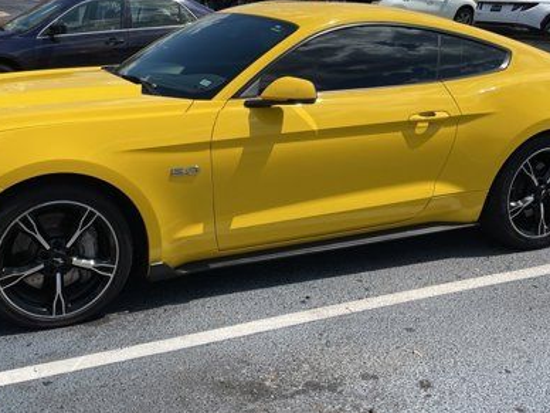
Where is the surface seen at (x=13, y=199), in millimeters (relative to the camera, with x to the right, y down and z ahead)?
(-1186, -31, 3245)

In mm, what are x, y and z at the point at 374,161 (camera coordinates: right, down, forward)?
(542, -249, 4065)

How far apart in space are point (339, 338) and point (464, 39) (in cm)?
200

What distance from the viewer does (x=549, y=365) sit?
348 centimetres

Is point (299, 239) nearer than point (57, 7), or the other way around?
point (299, 239)

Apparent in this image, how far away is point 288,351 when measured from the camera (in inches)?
138

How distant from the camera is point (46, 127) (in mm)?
3288

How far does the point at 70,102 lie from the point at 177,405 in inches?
62.9

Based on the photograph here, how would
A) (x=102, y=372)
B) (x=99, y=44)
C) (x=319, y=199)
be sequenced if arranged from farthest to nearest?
(x=99, y=44)
(x=319, y=199)
(x=102, y=372)

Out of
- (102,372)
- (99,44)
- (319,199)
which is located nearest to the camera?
(102,372)

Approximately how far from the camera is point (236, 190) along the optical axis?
3.70 metres

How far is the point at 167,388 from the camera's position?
3159 mm

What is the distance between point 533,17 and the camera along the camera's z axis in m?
16.6

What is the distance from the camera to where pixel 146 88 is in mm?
3969

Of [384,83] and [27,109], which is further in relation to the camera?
[384,83]

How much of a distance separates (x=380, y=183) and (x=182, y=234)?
3.90 ft

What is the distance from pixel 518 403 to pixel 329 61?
194 cm

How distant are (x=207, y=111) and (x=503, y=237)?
7.19 ft

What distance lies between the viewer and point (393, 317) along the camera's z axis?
3.89 meters

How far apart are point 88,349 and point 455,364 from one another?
1.69 meters

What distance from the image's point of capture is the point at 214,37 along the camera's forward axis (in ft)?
14.0

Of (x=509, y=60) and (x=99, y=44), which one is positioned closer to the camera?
(x=509, y=60)

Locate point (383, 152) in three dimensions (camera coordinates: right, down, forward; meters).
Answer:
(0.59, -0.30, 4.08)
